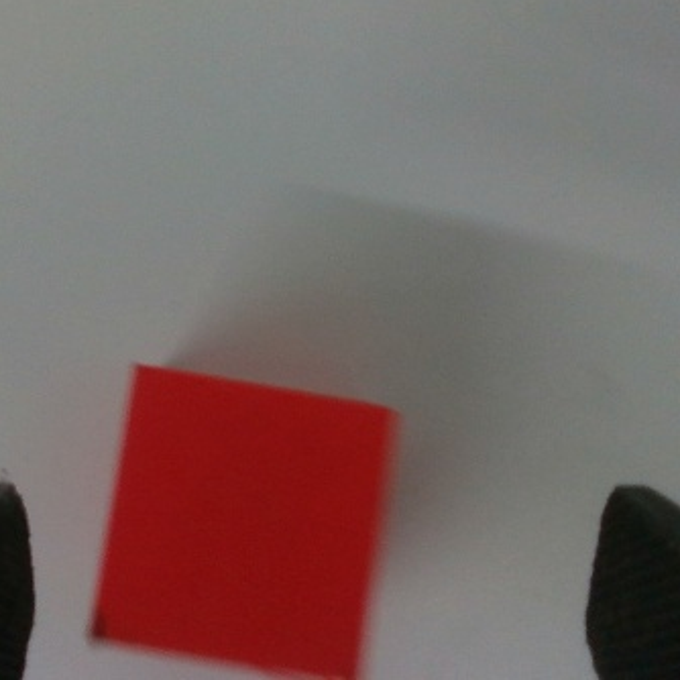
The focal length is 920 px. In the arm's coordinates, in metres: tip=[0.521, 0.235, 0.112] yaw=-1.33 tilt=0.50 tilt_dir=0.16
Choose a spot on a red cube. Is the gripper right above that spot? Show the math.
Red cube: pixel (243, 540)
Where the gripper would land: (281, 538)
Offset right in the image ~ -0.006 m
Offset up in the image ~ 0.000 m
Image right, in the arm's axes = (cos(yaw), sin(yaw)) = (cos(-1.33), sin(-1.33)) = (0.238, -0.971)
Image up, in the arm's axes = (-sin(yaw), cos(yaw)) = (0.971, 0.238)
Move = offset right * image right + offset up * image up = -0.006 * (0.238, -0.971) + 0.000 * (0.971, 0.238) = (-0.001, 0.006) m
New position = tip + move = (0.521, 0.235) + (-0.001, 0.006) = (0.520, 0.241) m
Length of the move = sqrt((-0.001)**2 + 0.006**2) = 0.006 m
Lined up (within 0.02 m)? 0.006 < 0.02, so yes
